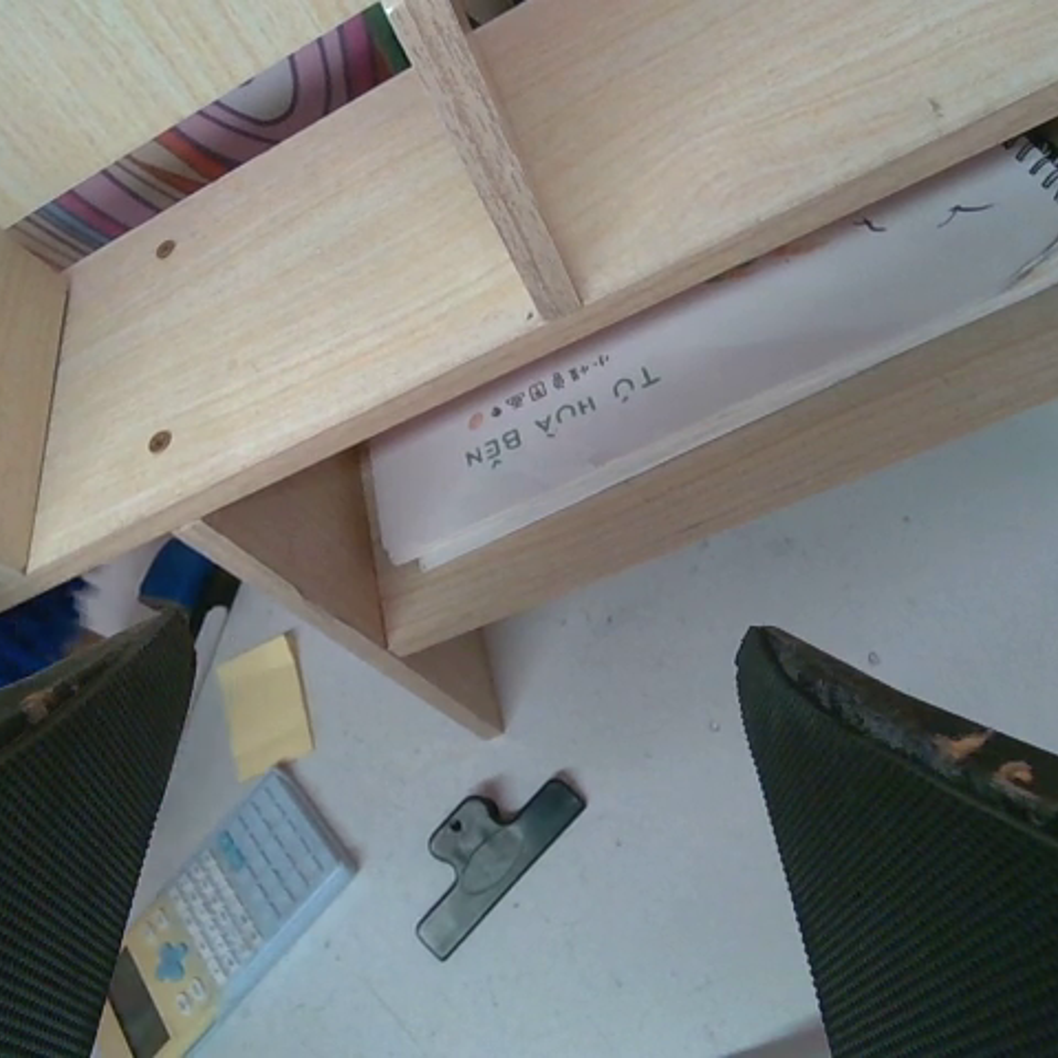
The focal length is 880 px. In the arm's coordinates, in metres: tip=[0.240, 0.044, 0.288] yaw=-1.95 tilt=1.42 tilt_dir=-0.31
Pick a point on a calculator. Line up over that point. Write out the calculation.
Calculator: at (258, 882)
Where the gripper would land: (748, 887)
Gap right in the picture ≈ -0.244 m
Gap up in the picture ≈ 0.014 m
Picture right, in the arm's axes = (cos(yaw), sin(yaw)) = (cos(-1.95), sin(-1.95)) = (-0.370, -0.929)
Picture up, in the arm's axes = (-sin(yaw), cos(yaw)) = (0.929, -0.370)
Move = gap right * picture right + gap up * picture up = -0.244 * (-0.370, -0.929) + 0.014 * (0.929, -0.370) = (0.103, 0.221) m
Goal = tip + move = (0.240, 0.044) + (0.103, 0.221) = (0.343, 0.265) m
Distance to move = sqrt(0.103^2 + 0.221^2) = 0.244 m
Lined up before the move (within 0.02 m)? 0.244 >= 0.02, so no
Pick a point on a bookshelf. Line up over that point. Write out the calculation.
Bookshelf: at (616, 148)
Where the gripper would land: (748, 887)
Gap right in the picture ≈ 0.029 m, after correcting for the viewing angle (in raw pixels, the point is left of the landing spot)
Gap up in the picture ≈ 0.158 m
Picture right, in the arm's axes = (cos(yaw), sin(yaw)) = (cos(-1.95), sin(-1.95)) = (-0.370, -0.929)
Picture up, in the arm's axes = (-sin(yaw), cos(yaw)) = (0.929, -0.370)
Move = gap right * picture right + gap up * picture up = 0.029 * (-0.370, -0.929) + 0.158 * (0.929, -0.370) = (0.136, -0.085) m
Goal = tip + move = (0.240, 0.044) + (0.136, -0.085) = (0.376, -0.041) m
Distance to move = sqrt(0.136^2 + (-0.085)^2) = 0.160 m
Lined up before the move (within 0.02 m)? 0.160 >= 0.02, so no
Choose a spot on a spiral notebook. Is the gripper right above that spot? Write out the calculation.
Spiral notebook: at (1012, 221)
Where the gripper would land: (748, 887)
Gap right in the picture ≈ 0.143 m
Gap up in the picture ≈ 0.190 m
Picture right, in the arm's axes = (cos(yaw), sin(yaw)) = (cos(-1.95), sin(-1.95)) = (-0.370, -0.929)
Picture up, in the arm's axes = (-sin(yaw), cos(yaw)) = (0.929, -0.370)
Move = gap right * picture right + gap up * picture up = 0.143 * (-0.370, -0.929) + 0.190 * (0.929, -0.370) = (0.124, -0.203) m
Goal = tip + move = (0.240, 0.044) + (0.124, -0.203) = (0.364, -0.159) m
Distance to move = sqrt(0.124^2 + (-0.203)^2) = 0.238 m
Lined up (within 0.02 m)? 0.238 >= 0.02, so no
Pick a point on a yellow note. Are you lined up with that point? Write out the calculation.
Yellow note: at (267, 717)
Where the gripper would land: (748, 887)
Gap right in the picture ≈ -0.259 m
Gap up in the picture ≈ 0.108 m
Picture right, in the arm's axes = (cos(yaw), sin(yaw)) = (cos(-1.95), sin(-1.95)) = (-0.370, -0.929)
Picture up, in the arm's axes = (-sin(yaw), cos(yaw)) = (0.929, -0.370)
Move = gap right * picture right + gap up * picture up = -0.259 * (-0.370, -0.929) + 0.108 * (0.929, -0.370) = (0.196, 0.201) m
Goal = tip + move = (0.240, 0.044) + (0.196, 0.201) = (0.436, 0.245) m
Distance to move = sqrt(0.196^2 + 0.201^2) = 0.281 m
Lined up (within 0.02 m)? 0.281 >= 0.02, so no
